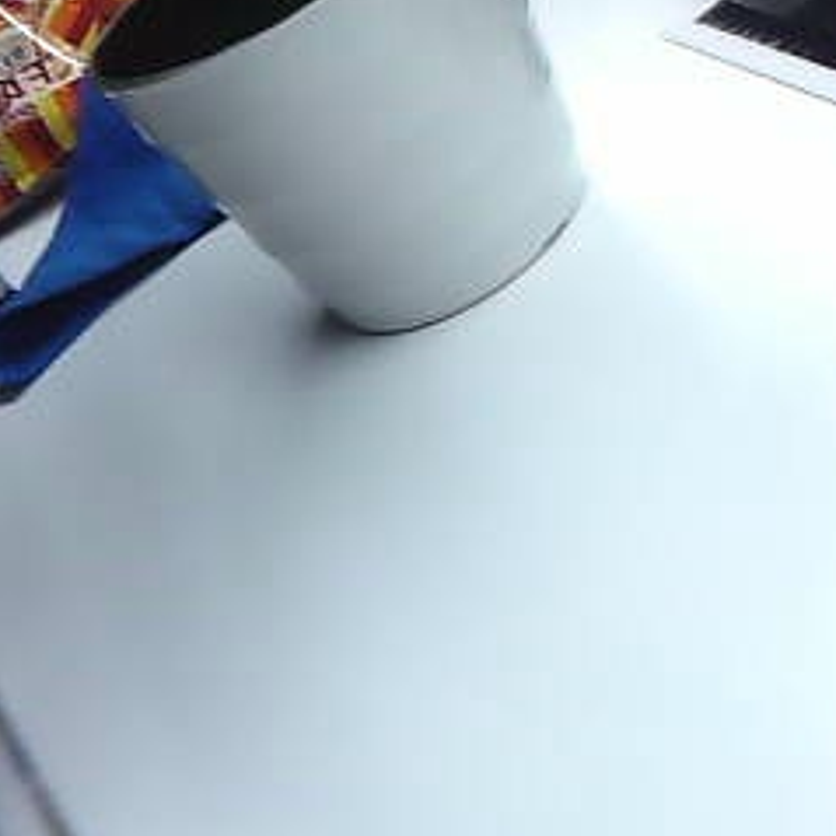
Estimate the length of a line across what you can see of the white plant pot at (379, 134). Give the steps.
Actual size ≈ 12.8 cm
Edges: (220, 201), (527, 12)
Size in pixels = √((527 - 220)² + (201 - 12)²) = 361 px
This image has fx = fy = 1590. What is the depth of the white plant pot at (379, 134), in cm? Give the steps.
Distance from the camera = focal length · actual size / size in pixels = 1590 · 12.8 / 361 = 56.4 cm
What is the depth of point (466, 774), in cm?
40.6
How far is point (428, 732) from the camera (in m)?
0.42
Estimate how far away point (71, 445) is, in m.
0.66
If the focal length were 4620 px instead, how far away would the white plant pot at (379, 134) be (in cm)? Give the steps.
Distance from the camera = focal length · actual size / size in pixels = 4620 · 12.8 / 361 = 163.8 cm
